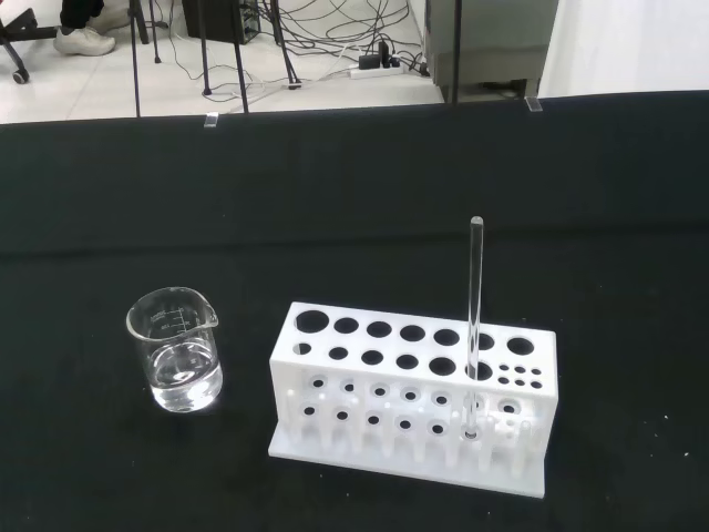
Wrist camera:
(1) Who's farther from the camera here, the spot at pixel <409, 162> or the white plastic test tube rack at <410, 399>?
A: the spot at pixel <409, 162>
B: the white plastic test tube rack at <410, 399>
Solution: A
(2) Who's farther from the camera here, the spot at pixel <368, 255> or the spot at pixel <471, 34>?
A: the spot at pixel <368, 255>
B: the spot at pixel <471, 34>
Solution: B
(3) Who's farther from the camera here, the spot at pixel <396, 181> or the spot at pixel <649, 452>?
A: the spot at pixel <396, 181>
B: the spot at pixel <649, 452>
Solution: A
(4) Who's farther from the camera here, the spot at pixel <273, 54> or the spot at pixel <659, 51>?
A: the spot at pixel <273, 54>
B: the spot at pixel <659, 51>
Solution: A
